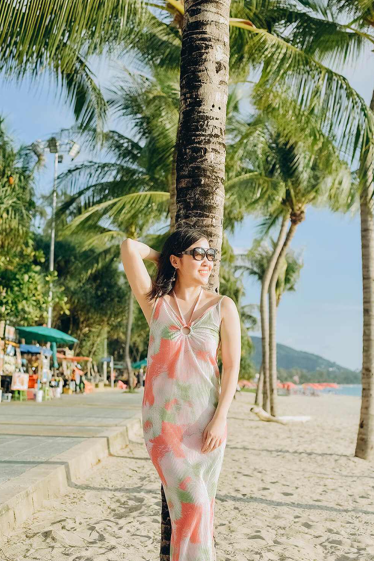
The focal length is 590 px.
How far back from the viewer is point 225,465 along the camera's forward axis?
25.6 feet

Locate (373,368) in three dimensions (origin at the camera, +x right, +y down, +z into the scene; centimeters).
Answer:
(295, 140, 926)

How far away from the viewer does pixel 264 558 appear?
383 cm

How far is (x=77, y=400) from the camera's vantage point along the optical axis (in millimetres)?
17646

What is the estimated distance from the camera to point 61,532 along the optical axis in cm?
424

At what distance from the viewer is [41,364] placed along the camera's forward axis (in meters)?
18.4

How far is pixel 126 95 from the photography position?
14.9 m

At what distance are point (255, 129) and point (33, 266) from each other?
645 centimetres

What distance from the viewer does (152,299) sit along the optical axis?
9.58 ft

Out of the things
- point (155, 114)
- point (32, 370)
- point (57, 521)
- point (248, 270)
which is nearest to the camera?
point (57, 521)

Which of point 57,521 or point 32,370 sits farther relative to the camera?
point 32,370

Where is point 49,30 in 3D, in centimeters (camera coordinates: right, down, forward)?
(-154, -280, 676)

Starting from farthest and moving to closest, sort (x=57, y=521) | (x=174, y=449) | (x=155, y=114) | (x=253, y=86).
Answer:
(x=155, y=114), (x=253, y=86), (x=57, y=521), (x=174, y=449)

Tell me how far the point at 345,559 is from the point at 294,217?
45.6 ft

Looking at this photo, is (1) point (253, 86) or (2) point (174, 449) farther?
(1) point (253, 86)

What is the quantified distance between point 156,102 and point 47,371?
29.6 ft

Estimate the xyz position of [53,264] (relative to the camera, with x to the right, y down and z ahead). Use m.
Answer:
(-7.08, -0.82, 31.82)

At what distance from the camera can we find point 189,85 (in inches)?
134

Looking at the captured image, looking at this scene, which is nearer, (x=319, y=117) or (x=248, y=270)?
(x=319, y=117)

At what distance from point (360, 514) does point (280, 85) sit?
222 inches

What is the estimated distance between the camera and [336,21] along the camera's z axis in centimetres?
927

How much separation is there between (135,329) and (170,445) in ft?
112

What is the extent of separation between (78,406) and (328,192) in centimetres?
854
